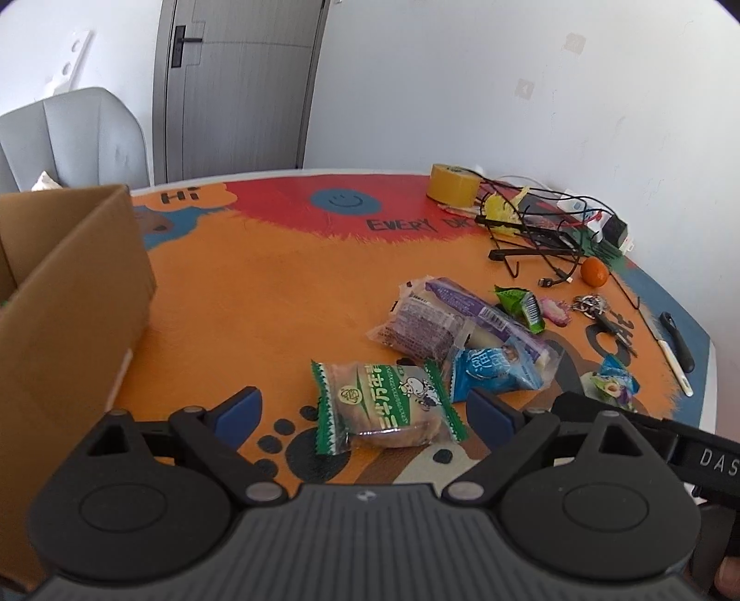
Query: How far off is the blue-and-green candy packet at x=613, y=382 from the small green packet at x=521, y=303, in cm? Roughly is fine. Return JSON.
Result: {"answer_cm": 11}
Query: Between the surface at x=342, y=225 and the blue packet at x=497, y=372, which is nearer the lens? Return JSON.
Result: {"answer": "blue packet at x=497, y=372"}
Query: how far past the cardboard box at x=70, y=296 is the purple roll packet at x=467, y=315, depth-wise
In cm, please. Roughly is fine. Return JSON.
Result: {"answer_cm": 14}
Query: I want to know how far the green-and-white cake packet at x=386, y=405 is from the camera. In cm, please. Roughly is fine. Return JSON.
Result: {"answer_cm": 18}
Query: the camera and the small green packet at x=521, y=303 less than 20 centimeters apart? Return JSON.
Result: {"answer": false}
